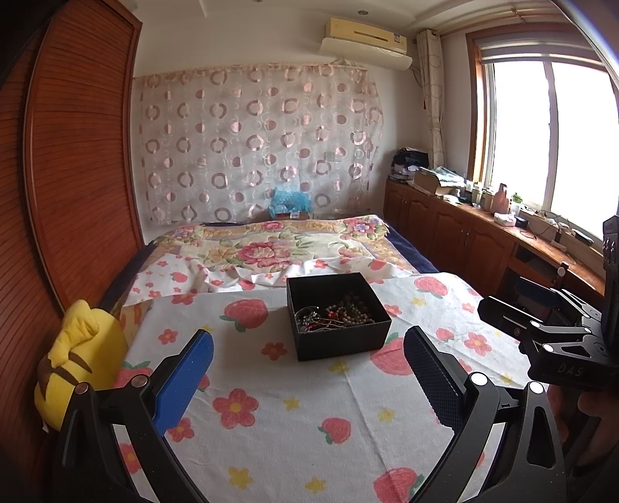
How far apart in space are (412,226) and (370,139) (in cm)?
91.2

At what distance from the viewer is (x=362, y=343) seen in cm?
30.8

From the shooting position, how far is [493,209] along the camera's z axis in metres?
1.30

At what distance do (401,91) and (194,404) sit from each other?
271.8cm

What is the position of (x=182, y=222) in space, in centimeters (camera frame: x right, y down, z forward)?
(-120.8, -38.6, 201.6)

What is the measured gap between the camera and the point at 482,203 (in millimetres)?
1448

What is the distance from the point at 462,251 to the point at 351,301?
141.4cm

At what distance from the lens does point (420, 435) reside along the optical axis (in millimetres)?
198

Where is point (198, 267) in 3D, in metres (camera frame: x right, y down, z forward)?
(-0.500, 0.020, 0.994)

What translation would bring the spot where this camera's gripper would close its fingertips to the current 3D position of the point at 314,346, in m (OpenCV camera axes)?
(0.007, 0.072, 0.162)

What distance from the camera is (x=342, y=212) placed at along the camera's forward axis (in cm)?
228.5

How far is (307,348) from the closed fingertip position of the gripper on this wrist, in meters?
0.18

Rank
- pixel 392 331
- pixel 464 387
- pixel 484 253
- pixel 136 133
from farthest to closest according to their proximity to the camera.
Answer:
pixel 136 133, pixel 484 253, pixel 392 331, pixel 464 387

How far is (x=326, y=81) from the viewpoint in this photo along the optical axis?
5.526 feet

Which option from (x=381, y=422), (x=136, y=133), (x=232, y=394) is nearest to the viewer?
(x=381, y=422)

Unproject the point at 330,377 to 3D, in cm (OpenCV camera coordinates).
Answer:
(2.8, 14.8, 28.2)

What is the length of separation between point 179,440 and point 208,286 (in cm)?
66.6

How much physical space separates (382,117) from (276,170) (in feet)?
3.83

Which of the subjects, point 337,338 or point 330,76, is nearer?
point 337,338

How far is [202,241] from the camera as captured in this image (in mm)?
1259

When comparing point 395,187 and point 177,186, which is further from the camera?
point 395,187

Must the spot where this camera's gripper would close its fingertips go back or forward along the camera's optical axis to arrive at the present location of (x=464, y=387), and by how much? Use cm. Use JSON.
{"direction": "back", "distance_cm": 7.0}

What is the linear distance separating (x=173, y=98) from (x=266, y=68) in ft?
2.83

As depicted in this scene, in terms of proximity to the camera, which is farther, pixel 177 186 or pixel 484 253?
pixel 177 186

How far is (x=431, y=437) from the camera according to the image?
0.19 m

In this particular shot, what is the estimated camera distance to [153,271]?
0.86 m

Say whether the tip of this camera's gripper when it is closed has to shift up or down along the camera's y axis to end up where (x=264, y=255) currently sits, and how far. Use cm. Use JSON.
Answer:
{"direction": "up", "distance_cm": 7.1}
